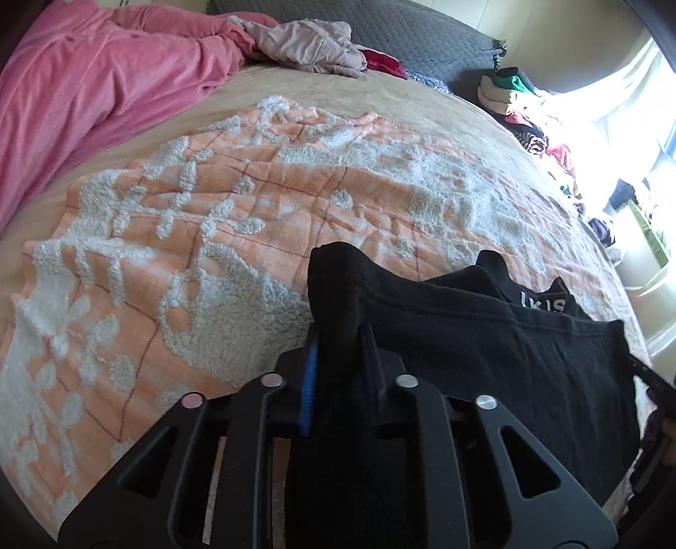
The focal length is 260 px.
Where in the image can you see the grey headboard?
(414, 29)

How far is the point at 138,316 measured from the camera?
117 mm

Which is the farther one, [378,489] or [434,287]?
[434,287]

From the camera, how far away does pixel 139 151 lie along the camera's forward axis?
0.765 ft

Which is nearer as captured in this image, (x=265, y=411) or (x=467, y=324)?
(x=265, y=411)

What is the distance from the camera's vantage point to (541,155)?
3.557 feet

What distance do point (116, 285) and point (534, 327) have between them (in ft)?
0.883

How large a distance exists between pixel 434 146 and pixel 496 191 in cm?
13.0

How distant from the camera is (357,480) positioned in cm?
8.0

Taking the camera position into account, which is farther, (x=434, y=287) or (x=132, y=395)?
(x=434, y=287)

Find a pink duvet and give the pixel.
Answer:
(83, 79)

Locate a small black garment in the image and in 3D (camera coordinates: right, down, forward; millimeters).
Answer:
[485, 351], at (81, 45, 121)

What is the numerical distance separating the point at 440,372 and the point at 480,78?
6.751ft

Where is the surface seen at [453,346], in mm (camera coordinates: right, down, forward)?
(61, 39, 122)

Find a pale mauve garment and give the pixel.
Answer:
(303, 41)

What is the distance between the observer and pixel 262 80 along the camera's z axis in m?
0.510

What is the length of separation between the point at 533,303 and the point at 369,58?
1469 mm

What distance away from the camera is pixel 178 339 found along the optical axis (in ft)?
0.385

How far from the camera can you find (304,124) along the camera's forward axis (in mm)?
297

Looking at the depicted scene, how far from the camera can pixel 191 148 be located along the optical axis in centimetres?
21.4

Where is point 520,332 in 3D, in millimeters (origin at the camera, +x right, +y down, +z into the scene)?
(114, 39, 129)
